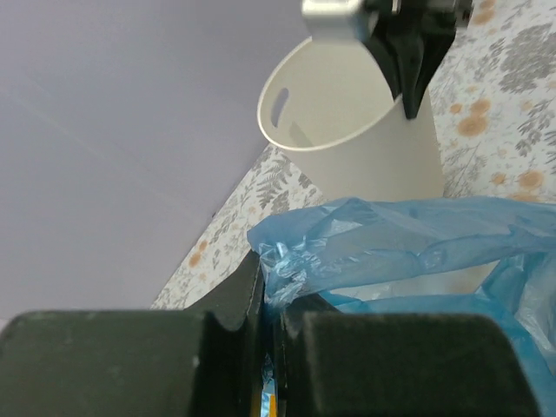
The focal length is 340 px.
Prompt: Could you estimate how far the surface at (489, 113) is from the camera?
Response: 56.0 centimetres

Prompt: How much distance separates the camera from the surface at (126, 195)?
Response: 75.5 centimetres

Prompt: Roughly how far is the surface at (126, 195) from the surface at (147, 262) in the actual scene?
Response: 17.7 centimetres

Prompt: please estimate depth for the surface at (506, 22)
Response: 63.3 centimetres

Prompt: Need depth of the surface at (475, 83) from the camera.
Response: 60.5 centimetres

